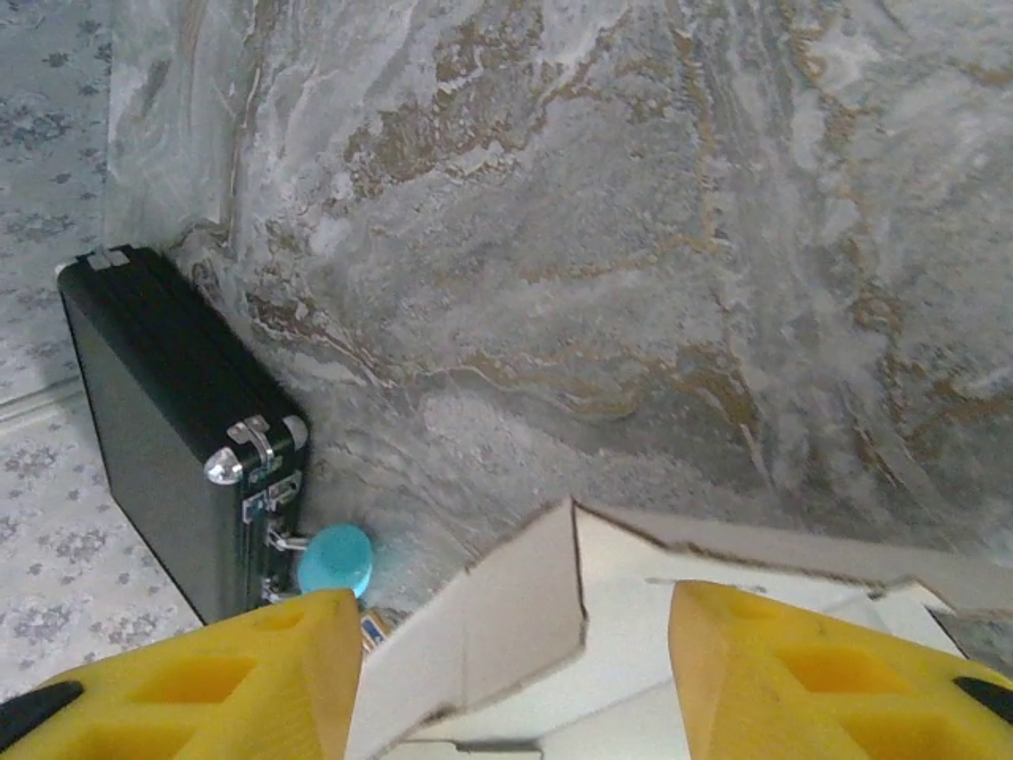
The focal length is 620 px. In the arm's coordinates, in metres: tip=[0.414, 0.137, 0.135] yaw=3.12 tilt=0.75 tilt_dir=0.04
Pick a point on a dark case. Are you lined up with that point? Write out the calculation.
Dark case: pixel (201, 436)
Going straight down, the gripper lands at: (802, 359)
Offset right in the picture ≈ -0.291 m
Offset up in the picture ≈ -0.116 m
Picture right, in the arm's axes = (cos(yaw), sin(yaw)) = (cos(3.12), sin(3.12)) = (-1.000, 0.022)
Picture up, in the arm's axes = (-sin(yaw), cos(yaw)) = (-0.022, -1.000)
Move = offset right × picture right + offset up × picture up = -0.291 × (-1.000, 0.022) + (-0.116) × (-0.022, -1.000) = (0.294, 0.110) m
Target = tip + move = (0.414, 0.137) + (0.294, 0.110) = (0.708, 0.247) m
Length of the move = √(0.294² + 0.110²) = 0.314 m
Lined up (within 0.02 m)? 0.314 ≥ 0.02, so no
